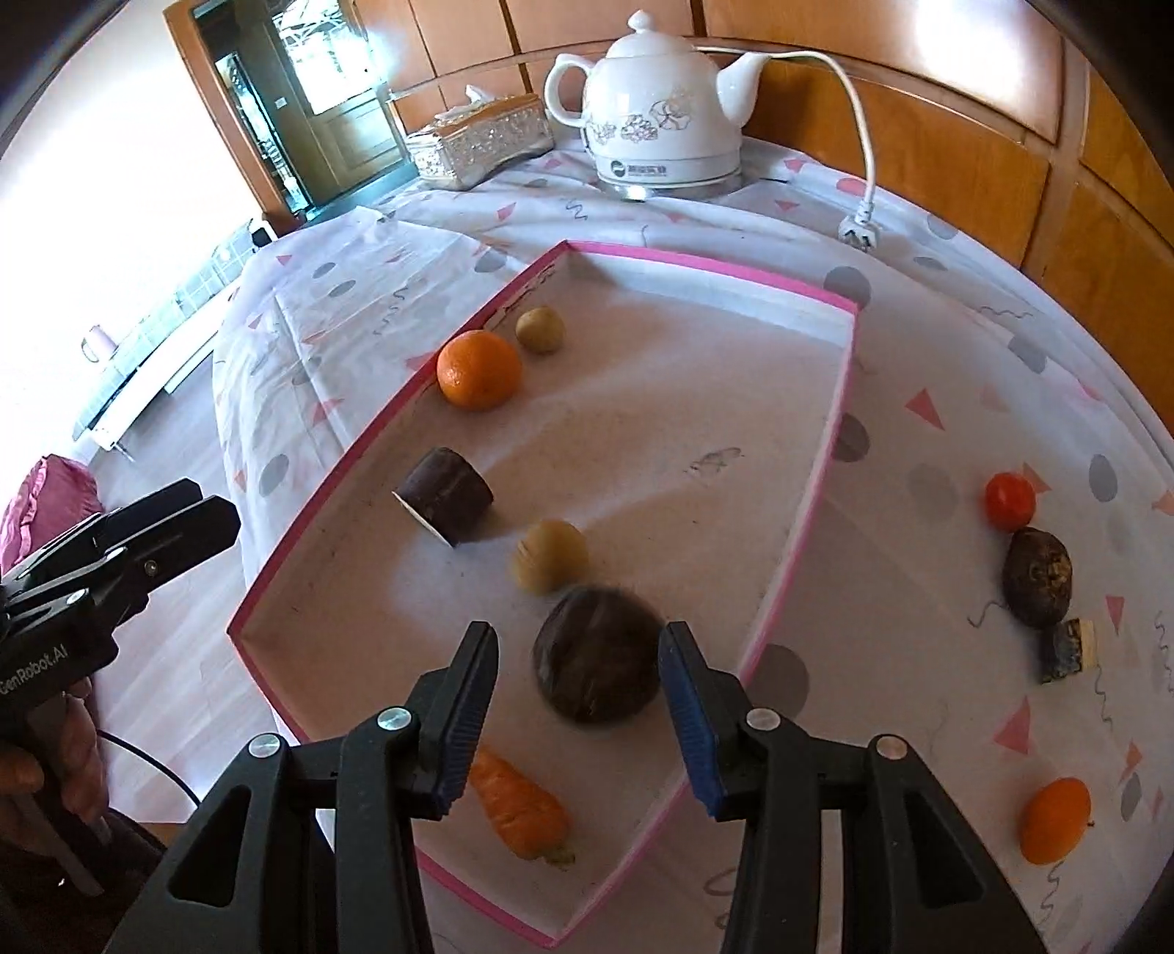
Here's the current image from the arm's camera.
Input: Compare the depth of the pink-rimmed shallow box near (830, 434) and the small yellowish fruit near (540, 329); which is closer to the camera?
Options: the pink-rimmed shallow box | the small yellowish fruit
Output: the pink-rimmed shallow box
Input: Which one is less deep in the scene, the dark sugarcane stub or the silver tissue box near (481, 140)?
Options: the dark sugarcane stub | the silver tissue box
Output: the dark sugarcane stub
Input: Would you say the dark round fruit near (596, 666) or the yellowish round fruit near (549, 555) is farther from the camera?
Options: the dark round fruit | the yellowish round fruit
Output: the yellowish round fruit
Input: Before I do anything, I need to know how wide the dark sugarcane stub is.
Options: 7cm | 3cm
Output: 3cm
